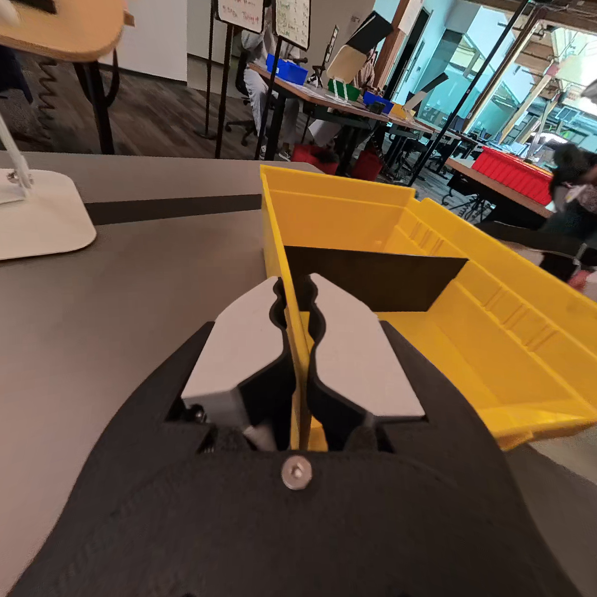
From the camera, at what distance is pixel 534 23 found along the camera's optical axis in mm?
4814

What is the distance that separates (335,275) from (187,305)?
14.7 centimetres

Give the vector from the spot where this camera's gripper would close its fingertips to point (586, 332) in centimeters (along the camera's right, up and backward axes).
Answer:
(19.7, -3.4, -2.9)

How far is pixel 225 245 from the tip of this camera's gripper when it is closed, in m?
0.22

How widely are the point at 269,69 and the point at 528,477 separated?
2795 millimetres

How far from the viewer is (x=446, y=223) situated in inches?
11.31

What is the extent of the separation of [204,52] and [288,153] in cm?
276.4

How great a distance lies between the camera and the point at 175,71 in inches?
140.95

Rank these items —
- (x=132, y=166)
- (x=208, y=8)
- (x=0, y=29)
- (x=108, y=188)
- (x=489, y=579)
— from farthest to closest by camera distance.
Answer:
(x=208, y=8), (x=132, y=166), (x=108, y=188), (x=0, y=29), (x=489, y=579)

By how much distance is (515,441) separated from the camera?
0.470ft

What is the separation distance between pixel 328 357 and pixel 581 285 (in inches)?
11.51

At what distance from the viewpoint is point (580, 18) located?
14.940 ft

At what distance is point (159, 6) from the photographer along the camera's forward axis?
3.06m

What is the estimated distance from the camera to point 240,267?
1.014 feet

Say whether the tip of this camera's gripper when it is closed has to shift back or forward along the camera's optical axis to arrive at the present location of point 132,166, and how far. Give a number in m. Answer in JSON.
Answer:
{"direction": "forward", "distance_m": 0.249}

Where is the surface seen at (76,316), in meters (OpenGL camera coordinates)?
(-0.183, -0.015, -0.206)

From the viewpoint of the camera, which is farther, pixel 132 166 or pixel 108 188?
pixel 132 166

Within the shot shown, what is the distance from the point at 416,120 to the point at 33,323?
14.861ft

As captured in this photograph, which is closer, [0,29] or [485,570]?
[485,570]

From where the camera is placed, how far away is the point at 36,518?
0.13 meters

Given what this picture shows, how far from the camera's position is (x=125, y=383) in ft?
0.60

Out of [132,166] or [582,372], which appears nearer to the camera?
[582,372]

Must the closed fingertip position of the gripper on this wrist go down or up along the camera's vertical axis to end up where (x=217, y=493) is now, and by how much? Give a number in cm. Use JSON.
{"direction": "down", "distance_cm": 4.7}

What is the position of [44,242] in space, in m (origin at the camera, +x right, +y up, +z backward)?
(-0.244, 0.054, -0.240)

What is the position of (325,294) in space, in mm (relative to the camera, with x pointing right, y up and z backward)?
(11, 2, -108)

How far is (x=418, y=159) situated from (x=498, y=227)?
5.10 metres

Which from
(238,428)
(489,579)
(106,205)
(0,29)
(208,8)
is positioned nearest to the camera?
(489,579)
